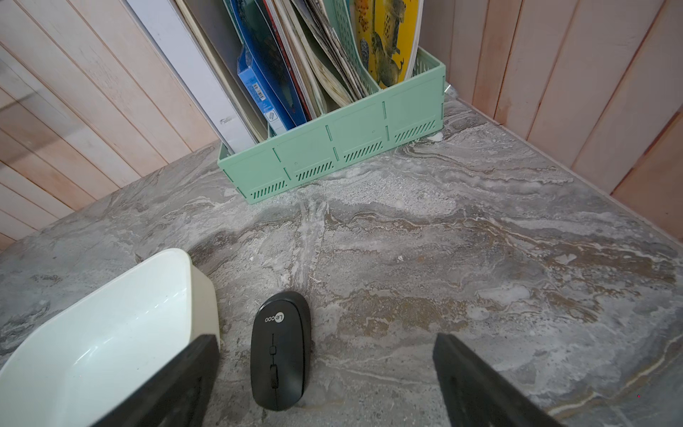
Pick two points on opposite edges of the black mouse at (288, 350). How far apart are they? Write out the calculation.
Real size ~ 5.9 cm
Edges: (250, 349), (310, 351)
Size in the image = sqrt((310 - 250)**2 + (351 - 349)**2) = 60 px
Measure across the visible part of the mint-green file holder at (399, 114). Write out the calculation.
Real size ~ 32.7 cm
Edges: (233, 184), (444, 81)
Size in the image = sqrt((444 - 233)**2 + (184 - 81)**2) = 235 px
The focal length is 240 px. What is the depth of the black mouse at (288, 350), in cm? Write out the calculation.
Depth = focal length * real size / size in the image = 240 * 5.9 / 60 = 23.6 cm
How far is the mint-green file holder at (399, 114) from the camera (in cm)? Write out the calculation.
Depth = focal length * real size / size in the image = 240 * 32.7 / 235 = 33.4 cm
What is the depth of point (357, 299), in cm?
25.7
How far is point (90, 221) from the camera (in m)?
0.562
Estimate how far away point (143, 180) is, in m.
0.597
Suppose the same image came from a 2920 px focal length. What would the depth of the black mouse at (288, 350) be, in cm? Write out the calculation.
Depth = focal length * real size / size in the image = 2920 * 5.9 / 60 = 287.1 cm
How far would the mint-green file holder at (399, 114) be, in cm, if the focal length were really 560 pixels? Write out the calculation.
Depth = focal length * real size / size in the image = 560 * 32.7 / 235 = 77.9 cm
